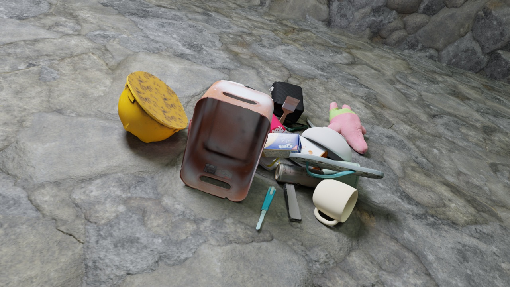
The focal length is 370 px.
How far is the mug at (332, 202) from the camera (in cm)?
97.3
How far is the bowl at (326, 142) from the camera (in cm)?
116.7
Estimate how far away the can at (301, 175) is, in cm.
105.9
